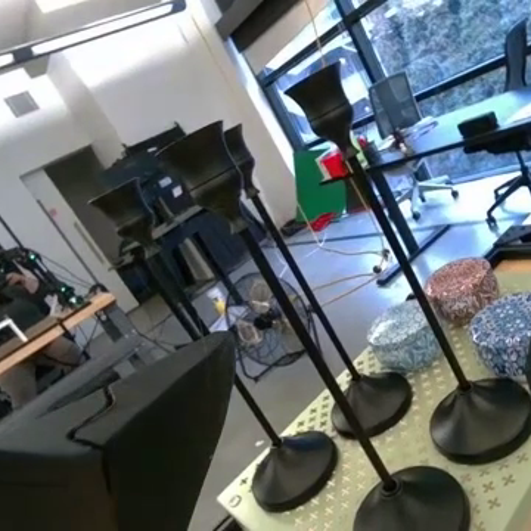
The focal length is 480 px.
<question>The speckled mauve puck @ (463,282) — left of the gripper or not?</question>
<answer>No</answer>
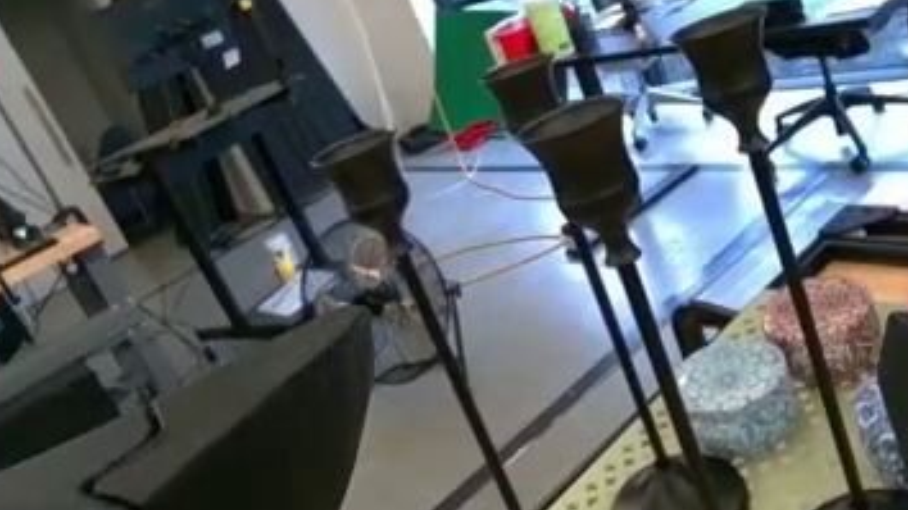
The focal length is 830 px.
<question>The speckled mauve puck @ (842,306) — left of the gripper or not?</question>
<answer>No</answer>
